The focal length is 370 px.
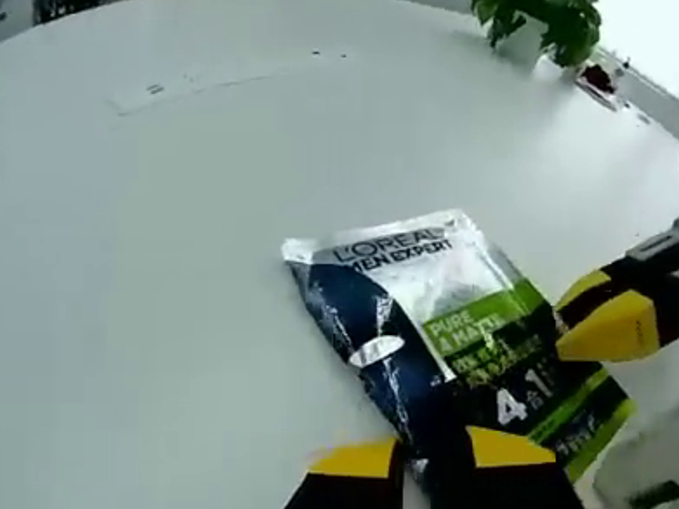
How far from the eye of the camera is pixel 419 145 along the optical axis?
275 mm

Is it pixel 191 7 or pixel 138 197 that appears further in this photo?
pixel 191 7

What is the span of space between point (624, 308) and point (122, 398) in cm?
20.7

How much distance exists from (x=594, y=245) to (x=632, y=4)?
2278 millimetres

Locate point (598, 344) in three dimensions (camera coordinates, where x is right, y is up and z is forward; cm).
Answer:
(10.9, -4.0, 12.6)

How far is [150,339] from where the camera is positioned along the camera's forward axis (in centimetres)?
13.0

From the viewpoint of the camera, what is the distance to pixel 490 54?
671mm

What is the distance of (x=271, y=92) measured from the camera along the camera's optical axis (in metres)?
0.290

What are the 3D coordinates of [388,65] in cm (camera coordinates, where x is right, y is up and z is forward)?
(5.0, 23.4, 40.9)

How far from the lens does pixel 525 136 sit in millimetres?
355

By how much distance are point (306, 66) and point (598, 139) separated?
45.6 cm

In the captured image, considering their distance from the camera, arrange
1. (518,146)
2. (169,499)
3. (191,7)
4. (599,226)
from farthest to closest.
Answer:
(191,7) > (518,146) > (599,226) > (169,499)

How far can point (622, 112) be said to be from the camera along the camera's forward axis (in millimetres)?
826

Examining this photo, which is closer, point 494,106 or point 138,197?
point 138,197

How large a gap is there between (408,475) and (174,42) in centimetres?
47.0

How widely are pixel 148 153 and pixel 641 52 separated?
2.428 meters

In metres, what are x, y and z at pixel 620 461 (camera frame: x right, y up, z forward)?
(0.115, -0.091, 0.104)

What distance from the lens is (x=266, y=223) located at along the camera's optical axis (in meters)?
0.184

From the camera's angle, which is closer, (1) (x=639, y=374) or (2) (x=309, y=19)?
(1) (x=639, y=374)

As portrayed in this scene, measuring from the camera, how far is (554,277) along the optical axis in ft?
0.654

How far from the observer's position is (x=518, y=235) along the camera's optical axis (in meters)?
0.220

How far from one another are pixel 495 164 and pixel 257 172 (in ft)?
0.646

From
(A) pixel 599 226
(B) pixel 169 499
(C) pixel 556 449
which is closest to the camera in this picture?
(B) pixel 169 499
